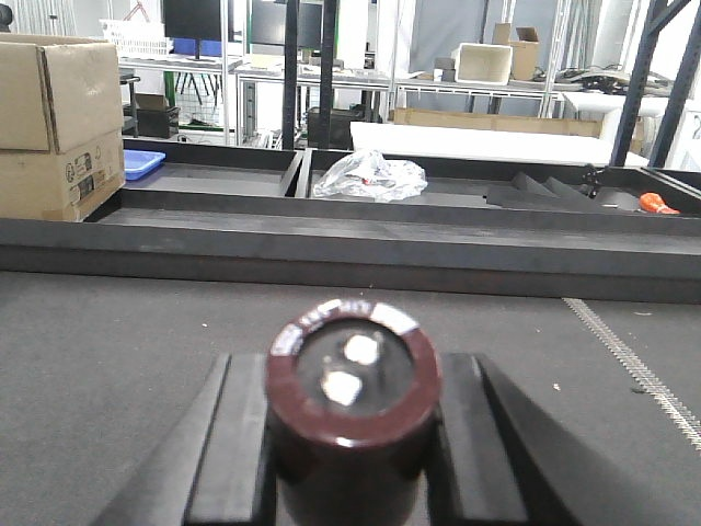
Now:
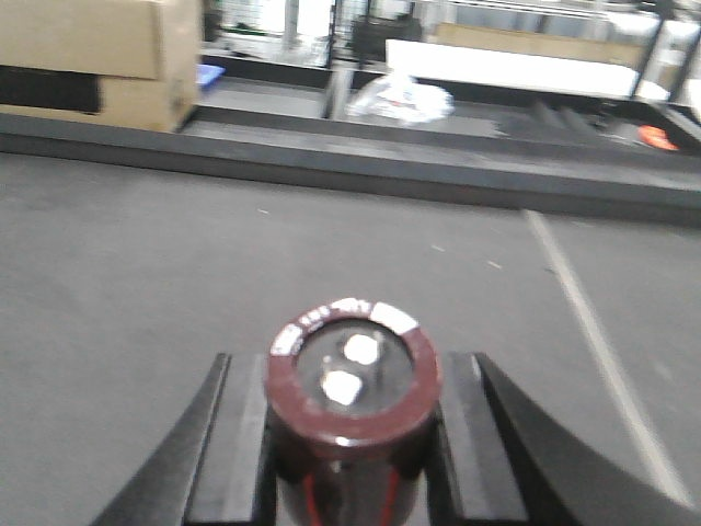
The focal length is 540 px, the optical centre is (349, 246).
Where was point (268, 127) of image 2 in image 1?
[215, 211]
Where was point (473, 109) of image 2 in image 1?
[450, 184]
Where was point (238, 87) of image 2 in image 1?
[182, 173]
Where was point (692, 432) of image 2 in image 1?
out of view
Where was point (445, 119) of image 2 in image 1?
[423, 196]
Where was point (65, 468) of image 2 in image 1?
out of view
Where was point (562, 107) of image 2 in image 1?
[547, 178]
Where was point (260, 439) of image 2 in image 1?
on the gripper
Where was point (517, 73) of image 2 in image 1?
[490, 147]
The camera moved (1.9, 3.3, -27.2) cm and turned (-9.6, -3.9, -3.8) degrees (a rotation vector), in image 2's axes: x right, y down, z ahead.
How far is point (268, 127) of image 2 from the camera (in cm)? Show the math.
Match in image 1: (215, 211)
Lens distortion: small
With the camera's turn undone = (215, 211) rotated by (9.6, 3.9, 3.8) degrees = (256, 112)
Disparity in y = 112 - 127 = -15 px
Pixels from centre = 112 - 246 = -134 px
Depth = (focal length * move down - pixels from centre * move ahead) / disparity = (540 * 3.3 - (-134) * (-27.2)) / (-15) = (1782 - 3644.8) / (-15) = -1862.8 / (-15) = 124.2 cm
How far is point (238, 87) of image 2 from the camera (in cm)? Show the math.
Match in image 1: (182, 173)
Lens distortion: small
With the camera's turn undone = (182, 173) rotated by (9.6, 3.9, 3.8) degrees = (224, 70)
Disparity in y = 70 - 87 = -17 px
Pixels from centre = 70 - 246 = -176 px
Depth = (focal length * move down - pixels from centre * move ahead) / disparity = (540 * 3.3 - (-176) * (-27.2)) / (-17) = (1782 - 4787.2) / (-17) = -3005.2 / (-17) = 176.8 cm
